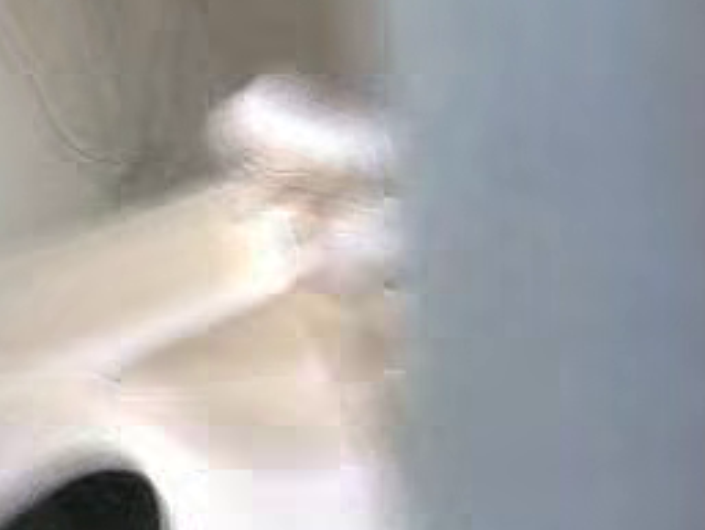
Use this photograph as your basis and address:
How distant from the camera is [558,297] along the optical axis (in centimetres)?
6.3

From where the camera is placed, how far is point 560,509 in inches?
2.67

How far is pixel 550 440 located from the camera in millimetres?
66

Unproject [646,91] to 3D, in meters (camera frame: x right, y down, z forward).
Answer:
(0.015, -0.009, 0.055)

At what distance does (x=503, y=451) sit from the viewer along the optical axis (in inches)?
2.71

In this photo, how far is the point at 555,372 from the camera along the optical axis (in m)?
0.07

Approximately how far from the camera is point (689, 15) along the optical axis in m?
0.05

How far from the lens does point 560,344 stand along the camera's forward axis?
64 millimetres

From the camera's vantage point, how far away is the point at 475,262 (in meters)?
0.07

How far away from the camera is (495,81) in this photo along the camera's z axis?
59 millimetres
